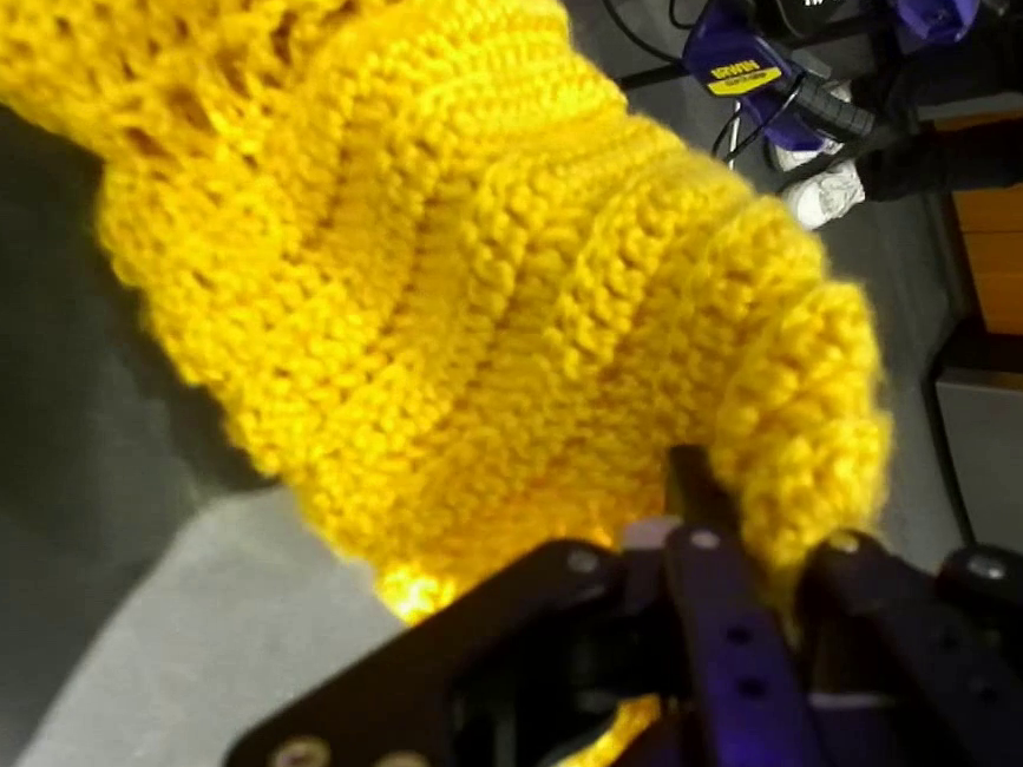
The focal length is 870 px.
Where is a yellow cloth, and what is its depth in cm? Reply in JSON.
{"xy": [484, 299], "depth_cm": 16.8}
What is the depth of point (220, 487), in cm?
21.8
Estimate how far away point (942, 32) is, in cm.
43.5
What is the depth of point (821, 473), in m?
0.14
